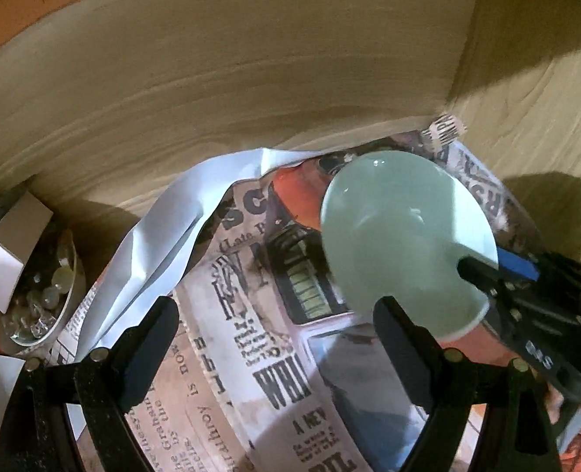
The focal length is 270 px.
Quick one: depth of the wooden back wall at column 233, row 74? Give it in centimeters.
15.8 cm.
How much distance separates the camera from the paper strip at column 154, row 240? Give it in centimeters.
18.1 cm.
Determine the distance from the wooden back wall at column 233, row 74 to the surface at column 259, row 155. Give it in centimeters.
7.8 cm.
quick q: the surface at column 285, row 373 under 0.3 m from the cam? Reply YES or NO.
YES.
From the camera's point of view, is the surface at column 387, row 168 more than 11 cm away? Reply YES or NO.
YES.
